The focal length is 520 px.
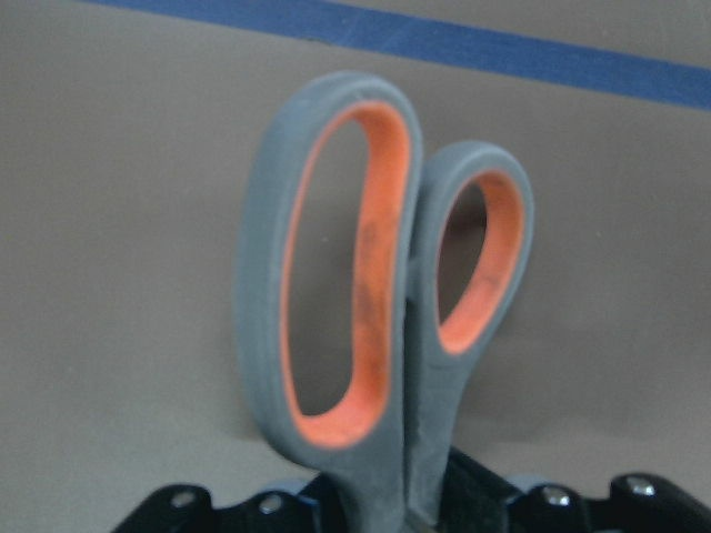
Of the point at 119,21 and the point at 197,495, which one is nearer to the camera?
the point at 197,495

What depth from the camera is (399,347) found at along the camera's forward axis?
124mm

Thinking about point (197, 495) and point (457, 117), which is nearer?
point (197, 495)

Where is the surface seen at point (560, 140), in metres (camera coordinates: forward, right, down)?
(0.134, 0.053, -0.033)

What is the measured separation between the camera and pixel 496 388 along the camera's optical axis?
143 mm

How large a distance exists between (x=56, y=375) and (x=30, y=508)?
4.2 centimetres

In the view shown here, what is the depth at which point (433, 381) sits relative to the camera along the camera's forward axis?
129 mm

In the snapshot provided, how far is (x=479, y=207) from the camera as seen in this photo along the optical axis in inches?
5.24

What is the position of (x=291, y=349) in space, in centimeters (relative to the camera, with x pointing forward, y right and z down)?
(13.9, -1.8, 2.2)

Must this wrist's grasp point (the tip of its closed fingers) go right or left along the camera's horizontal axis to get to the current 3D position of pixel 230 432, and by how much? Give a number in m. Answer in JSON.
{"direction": "left", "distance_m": 0.048}

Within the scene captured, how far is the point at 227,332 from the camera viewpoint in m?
0.141

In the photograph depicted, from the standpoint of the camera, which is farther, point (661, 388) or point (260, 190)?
point (661, 388)

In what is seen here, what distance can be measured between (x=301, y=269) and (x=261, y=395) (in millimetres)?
44

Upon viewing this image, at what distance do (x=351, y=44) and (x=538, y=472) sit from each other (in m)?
0.128

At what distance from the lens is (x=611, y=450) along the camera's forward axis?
146 mm

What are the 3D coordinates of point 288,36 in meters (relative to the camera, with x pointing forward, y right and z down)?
(0.130, -0.017, -0.059)

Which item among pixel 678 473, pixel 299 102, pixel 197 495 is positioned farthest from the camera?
pixel 678 473

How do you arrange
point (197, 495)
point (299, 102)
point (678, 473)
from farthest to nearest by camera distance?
point (678, 473) → point (299, 102) → point (197, 495)

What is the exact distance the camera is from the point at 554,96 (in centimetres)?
13.2

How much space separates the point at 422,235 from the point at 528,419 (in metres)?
0.063

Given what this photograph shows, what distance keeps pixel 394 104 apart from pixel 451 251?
4.0 cm

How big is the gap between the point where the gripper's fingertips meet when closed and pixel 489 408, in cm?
3.5

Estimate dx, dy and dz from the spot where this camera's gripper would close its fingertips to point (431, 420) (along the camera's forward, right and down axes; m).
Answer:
(-0.032, 0.006, -0.020)

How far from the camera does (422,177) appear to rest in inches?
5.09

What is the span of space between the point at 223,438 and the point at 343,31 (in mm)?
114

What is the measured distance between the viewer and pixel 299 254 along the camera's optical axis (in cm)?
13.9
